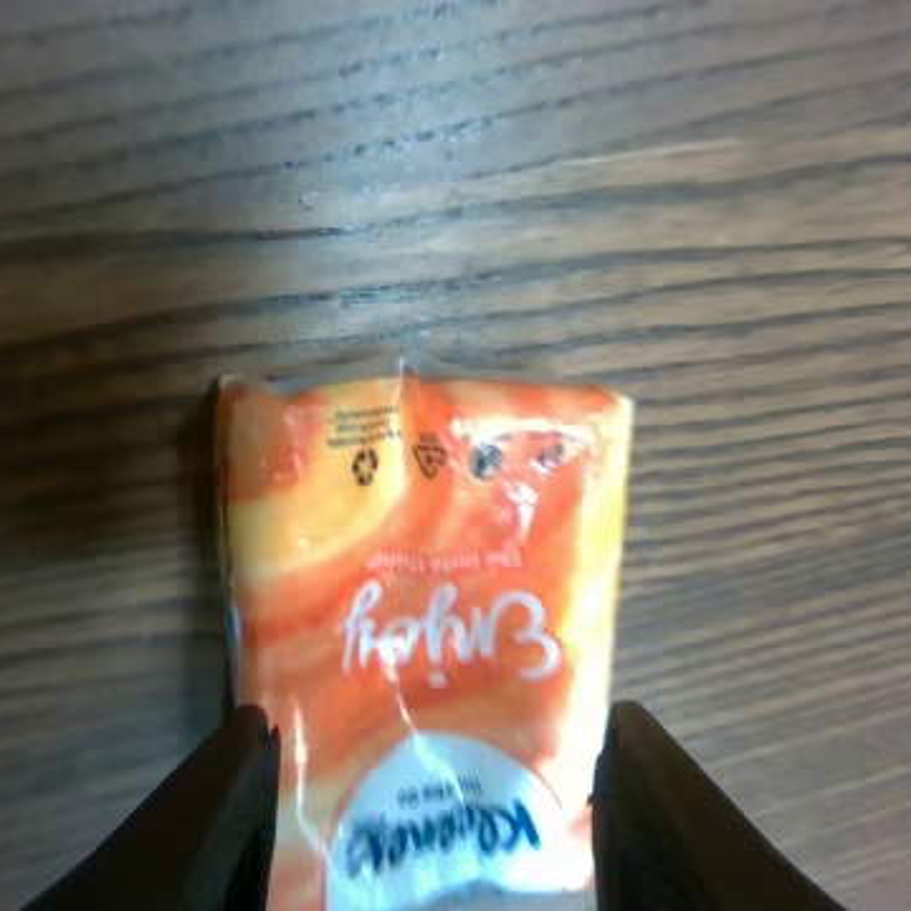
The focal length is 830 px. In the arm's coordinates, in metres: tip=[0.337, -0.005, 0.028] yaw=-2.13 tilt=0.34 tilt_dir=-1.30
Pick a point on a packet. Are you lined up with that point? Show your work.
Packet: pixel (433, 770)
Spot straight below the gripper: (396, 702)
Gap right in the image ≈ 0.005 m
Gap up in the image ≈ -0.010 m
Image right, in the arm's axes = (cos(yaw), sin(yaw)) = (cos(-2.13), sin(-2.13)) = (-0.531, -0.848)
Image up, in the arm's axes = (-sin(yaw), cos(yaw)) = (0.848, -0.531)
Move = gap right × image right + gap up × image up = 0.005 × (-0.531, -0.848) + (-0.010) × (0.848, -0.531) = (-0.011, 0.001) m
Target = tip + move = (0.337, -0.005) + (-0.011, 0.001) = (0.326, -0.004) m
Length of the move = √((-0.011)² + 0.001²) = 0.011 m
Lined up (within 0.02 m)? 0.011 < 0.02, so yes
